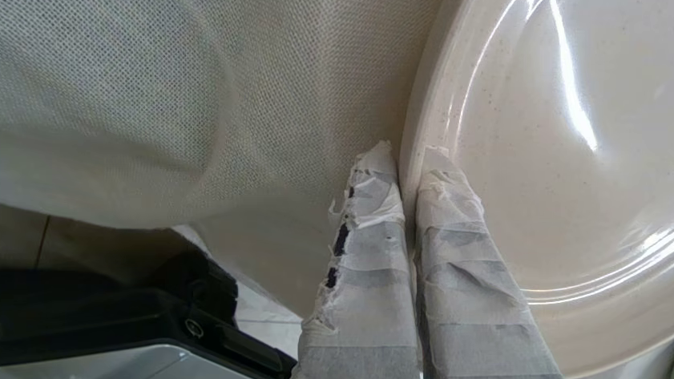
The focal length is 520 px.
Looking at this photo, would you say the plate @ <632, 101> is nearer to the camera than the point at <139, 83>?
no
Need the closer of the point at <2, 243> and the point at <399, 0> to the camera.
point at <399, 0>
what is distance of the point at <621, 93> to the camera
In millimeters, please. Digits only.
171
